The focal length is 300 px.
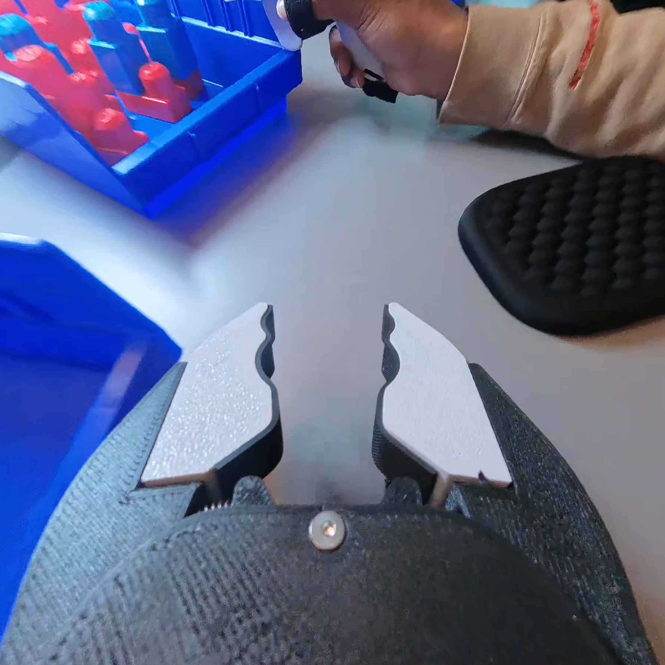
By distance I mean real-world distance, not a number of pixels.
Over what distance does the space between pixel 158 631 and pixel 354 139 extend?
13.32 inches

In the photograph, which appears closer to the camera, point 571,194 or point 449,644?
point 449,644

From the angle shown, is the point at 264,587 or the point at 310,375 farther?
the point at 310,375

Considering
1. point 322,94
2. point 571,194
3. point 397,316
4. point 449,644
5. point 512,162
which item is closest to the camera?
point 449,644

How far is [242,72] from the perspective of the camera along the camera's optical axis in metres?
0.296

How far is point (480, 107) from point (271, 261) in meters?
0.218

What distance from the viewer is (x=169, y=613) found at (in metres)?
0.042

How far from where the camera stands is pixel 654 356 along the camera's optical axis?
0.604 feet

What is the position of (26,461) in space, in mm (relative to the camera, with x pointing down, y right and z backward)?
(71, -168, -164)

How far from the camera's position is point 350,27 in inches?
9.23

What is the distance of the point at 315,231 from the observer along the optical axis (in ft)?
0.773

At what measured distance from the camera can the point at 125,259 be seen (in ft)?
0.745

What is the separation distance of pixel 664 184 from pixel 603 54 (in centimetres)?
10.4

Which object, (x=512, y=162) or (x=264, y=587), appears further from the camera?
(x=512, y=162)

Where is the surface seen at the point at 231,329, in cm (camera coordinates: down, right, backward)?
(-0.1, -3.6, -10.6)

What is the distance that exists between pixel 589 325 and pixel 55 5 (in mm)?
528

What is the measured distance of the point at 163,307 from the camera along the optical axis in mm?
207

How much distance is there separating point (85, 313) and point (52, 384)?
0.284 ft

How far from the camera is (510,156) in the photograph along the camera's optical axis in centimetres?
26.9

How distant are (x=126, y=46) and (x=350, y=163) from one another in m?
0.229

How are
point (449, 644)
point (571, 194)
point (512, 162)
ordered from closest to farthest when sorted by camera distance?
point (449, 644), point (571, 194), point (512, 162)

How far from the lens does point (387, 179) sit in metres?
0.260

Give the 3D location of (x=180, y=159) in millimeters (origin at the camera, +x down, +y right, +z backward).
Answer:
(-130, -114, -219)
